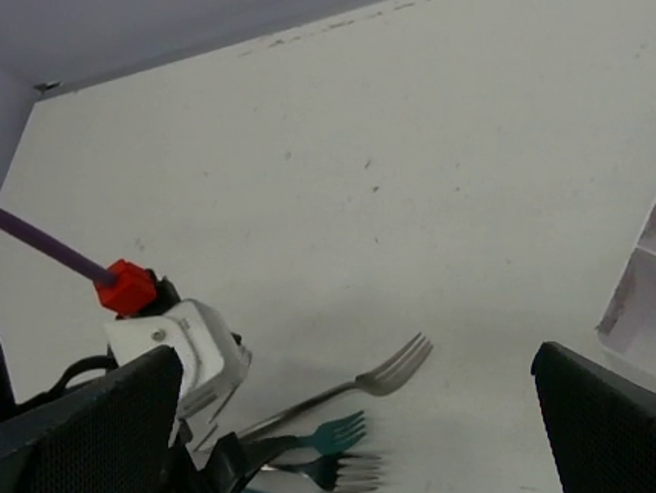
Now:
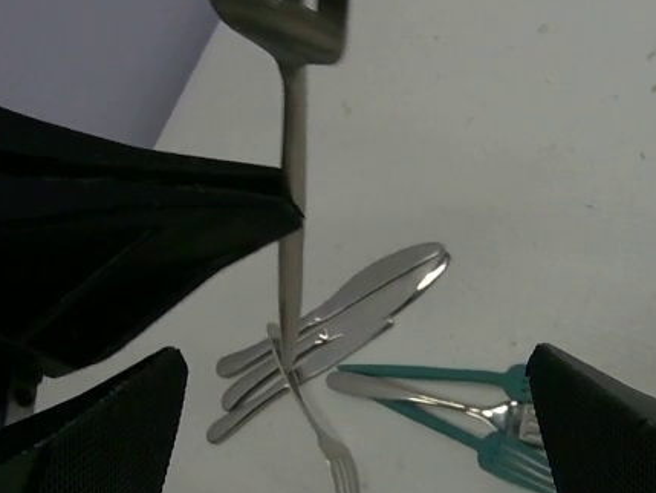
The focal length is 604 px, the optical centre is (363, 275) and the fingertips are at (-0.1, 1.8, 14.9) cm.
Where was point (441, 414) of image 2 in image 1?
[267, 488]
